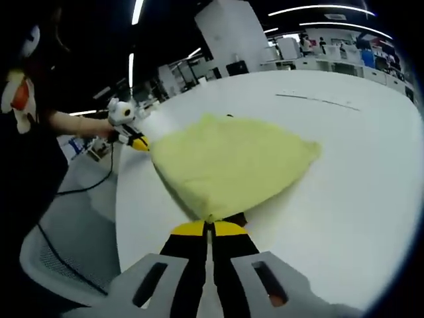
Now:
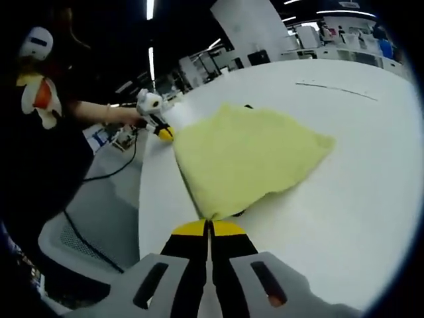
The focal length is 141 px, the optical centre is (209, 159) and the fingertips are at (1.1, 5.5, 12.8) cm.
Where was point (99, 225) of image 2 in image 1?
[76, 243]
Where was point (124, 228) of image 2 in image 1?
[101, 245]
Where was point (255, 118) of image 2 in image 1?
[239, 126]
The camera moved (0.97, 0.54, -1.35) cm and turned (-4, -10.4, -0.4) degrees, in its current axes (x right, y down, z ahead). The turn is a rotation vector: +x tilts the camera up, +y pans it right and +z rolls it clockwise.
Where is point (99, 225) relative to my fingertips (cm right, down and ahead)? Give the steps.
Match in image 1: (76, 243)
Lens distortion: too large to triangulate
Depth by eye ~ 18.3 cm
Right of the camera ~ -21.0 cm
Down from the camera ~ 12.6 cm
Offset = (right, down, depth) - fingertips = (-21.0, 12.6, 18.3) - (1.1, 5.5, 12.8) = (-22.1, 7.1, 5.5) cm
Would the fingertips close on that exact spot? no
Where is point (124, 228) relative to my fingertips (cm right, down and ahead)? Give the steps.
Match in image 1: (101, 245)
Lens distortion: too large to triangulate
Depth by eye ~ 21.7 cm
Right of the camera ~ -17.0 cm
Down from the camera ~ 13.9 cm
Offset = (right, down, depth) - fingertips = (-17.0, 13.9, 21.7) - (1.1, 5.5, 12.8) = (-18.1, 8.4, 8.9) cm
Would the fingertips close on that exact spot? no
